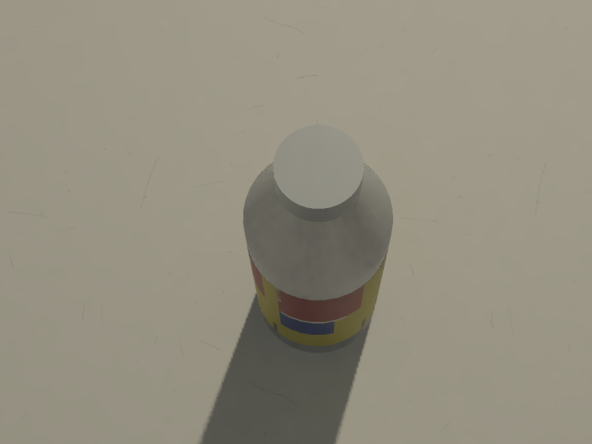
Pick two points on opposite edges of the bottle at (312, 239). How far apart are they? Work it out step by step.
Actual span ≈ 5.4 cm
Endpoints: (249, 252), (392, 224)
Span in the image = sqrt((392 - 249)^2 + (252 - 224)^2) = 146 px
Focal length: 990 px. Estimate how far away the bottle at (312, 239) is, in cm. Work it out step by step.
Depth = focal length * actual span / span in the image = 990 * 5.4 / 146 = 36.6 cm
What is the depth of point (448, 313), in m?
0.48
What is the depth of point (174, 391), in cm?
46.5
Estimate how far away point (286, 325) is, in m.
0.43
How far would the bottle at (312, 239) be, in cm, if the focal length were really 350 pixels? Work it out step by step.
Depth = focal length * actual span / span in the image = 350 * 5.4 / 146 = 12.9 cm
